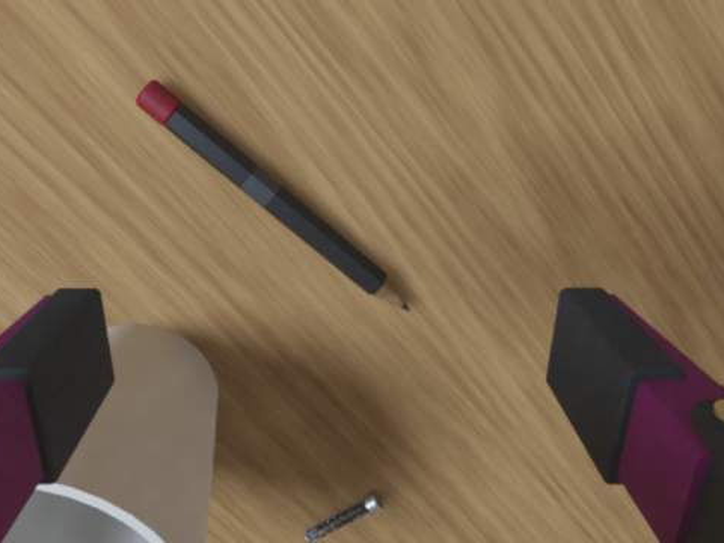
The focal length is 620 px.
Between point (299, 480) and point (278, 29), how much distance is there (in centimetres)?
18.4

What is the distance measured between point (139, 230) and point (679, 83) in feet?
0.63

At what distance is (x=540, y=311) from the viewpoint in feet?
0.79

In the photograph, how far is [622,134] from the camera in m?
0.22

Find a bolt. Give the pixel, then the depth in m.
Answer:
(346,516), 0.270 m

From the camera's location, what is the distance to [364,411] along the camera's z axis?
25.7cm

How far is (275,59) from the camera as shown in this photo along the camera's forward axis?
202mm

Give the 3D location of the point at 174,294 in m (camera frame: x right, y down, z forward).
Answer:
(-0.072, 0.009, 0.233)

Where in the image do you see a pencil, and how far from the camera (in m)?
(266,190), 0.208 m

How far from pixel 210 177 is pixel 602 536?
0.24 metres

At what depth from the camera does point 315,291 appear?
0.770 ft

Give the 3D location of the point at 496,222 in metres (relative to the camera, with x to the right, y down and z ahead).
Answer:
(0.049, -0.018, 0.227)

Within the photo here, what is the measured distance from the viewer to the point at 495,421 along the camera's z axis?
26.1 centimetres

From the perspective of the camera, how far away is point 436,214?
0.738ft

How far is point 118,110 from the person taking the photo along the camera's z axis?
206 mm

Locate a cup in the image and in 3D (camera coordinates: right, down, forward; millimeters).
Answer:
[136, 453], at (-61, 49, 164)

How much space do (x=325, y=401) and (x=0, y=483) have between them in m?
0.18
